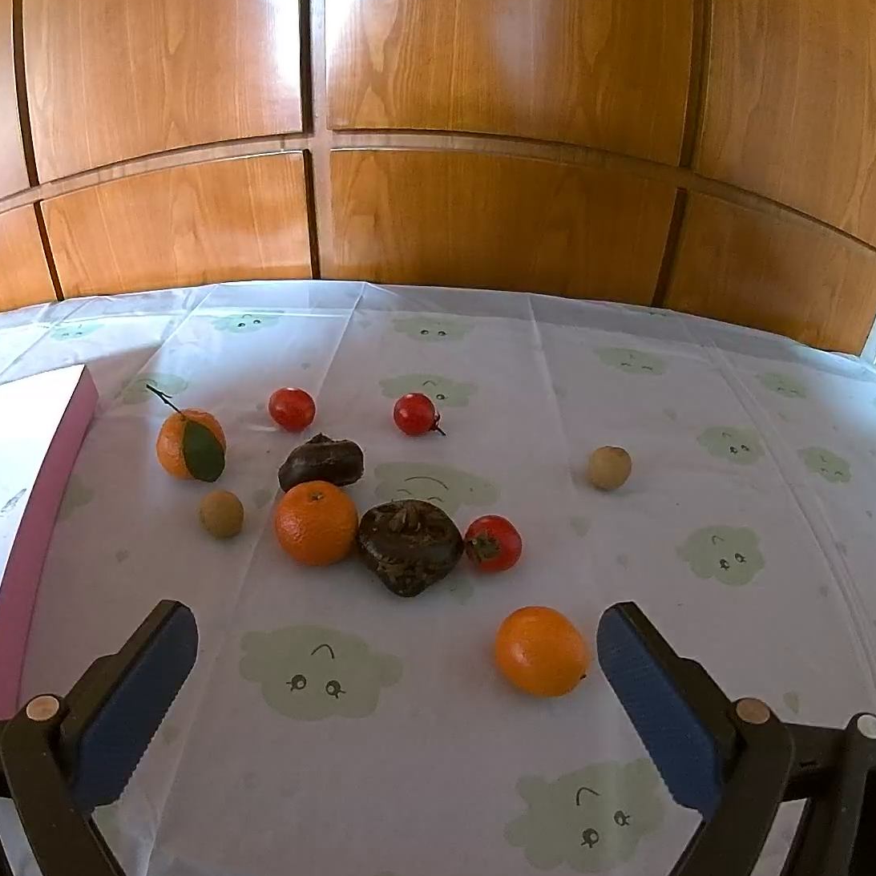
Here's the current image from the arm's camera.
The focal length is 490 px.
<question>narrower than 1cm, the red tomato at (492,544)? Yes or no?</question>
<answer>no</answer>
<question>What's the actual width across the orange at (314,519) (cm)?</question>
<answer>3.8cm</answer>
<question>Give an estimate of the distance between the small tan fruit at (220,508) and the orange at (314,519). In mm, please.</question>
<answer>54mm</answer>
